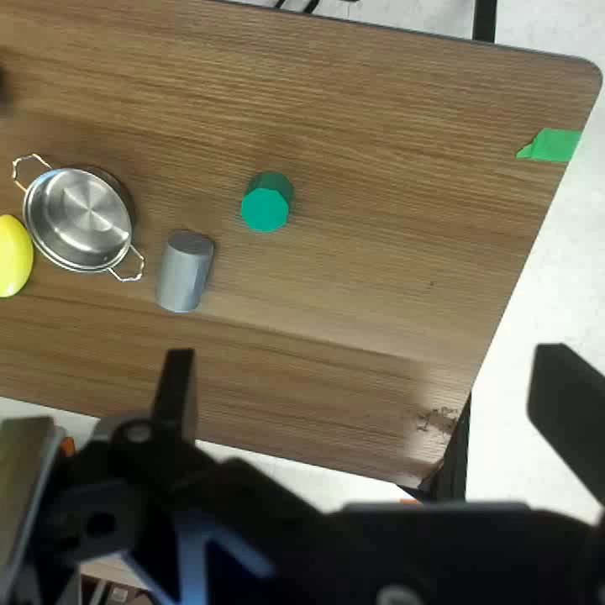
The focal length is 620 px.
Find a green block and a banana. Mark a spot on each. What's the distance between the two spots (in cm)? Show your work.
Green block: at (265, 204), depth ≈ 48.5 cm
Banana: at (14, 240), depth ≈ 57.7 cm
Difference in the image plane ≈ 23.4 cm
Depth difference = 57.7 − 48.5 = 9.2 cm
Straight-line distance = √(difference in the image plane² + depth difference²) = √(23.4² + 9.2²) = 25.1 cm
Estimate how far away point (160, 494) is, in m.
0.10
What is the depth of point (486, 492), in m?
1.66
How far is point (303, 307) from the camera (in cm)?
58.2
